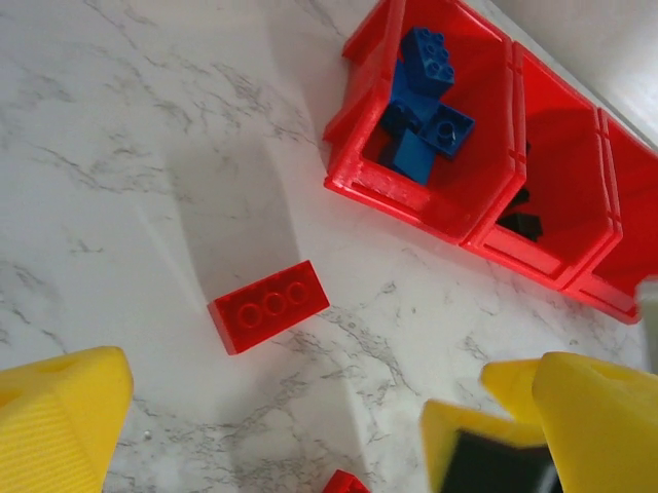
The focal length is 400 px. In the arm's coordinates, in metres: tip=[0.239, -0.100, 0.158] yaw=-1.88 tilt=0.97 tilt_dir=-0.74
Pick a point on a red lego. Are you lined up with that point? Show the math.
Red lego: pixel (250, 315)
Going straight down, the gripper lands at: (190, 375)
Gap right in the picture ≈ 0.023 m
Gap up in the picture ≈ 0.033 m
Picture right, in the arm's axes = (cos(yaw), sin(yaw)) = (cos(-1.88), sin(-1.88)) = (-0.304, -0.953)
Picture up, in the arm's axes = (-sin(yaw), cos(yaw)) = (0.953, -0.304)
Move = gap right × picture right + gap up × picture up = 0.023 × (-0.304, -0.953) + 0.033 × (0.953, -0.304) = (0.024, -0.032) m
Target = tip + move = (0.239, -0.100) + (0.024, -0.032) = (0.263, -0.132) m
Length of the move = √(0.024² + (-0.032)²) = 0.040 m
Lined up (within 0.02 m)? 0.040 ≥ 0.02, so no
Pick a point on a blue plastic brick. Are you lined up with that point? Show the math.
Blue plastic brick: pixel (430, 74)
Going straight down, the gripper lands at: (190, 375)
Gap right in the picture ≈ 0.141 m
Gap up in the picture ≈ 0.223 m
Picture right, in the arm's axes = (cos(yaw), sin(yaw)) = (cos(-1.88), sin(-1.88)) = (-0.304, -0.953)
Picture up, in the arm's axes = (-sin(yaw), cos(yaw)) = (0.953, -0.304)
Move = gap right × picture right + gap up × picture up = 0.141 × (-0.304, -0.953) + 0.223 × (0.953, -0.304) = (0.170, -0.202) m
Target = tip + move = (0.239, -0.100) + (0.170, -0.202) = (0.409, -0.302) m
Length of the move = √(0.170² + (-0.202)²) = 0.264 m
Lined up (within 0.02 m)? 0.264 ≥ 0.02, so no
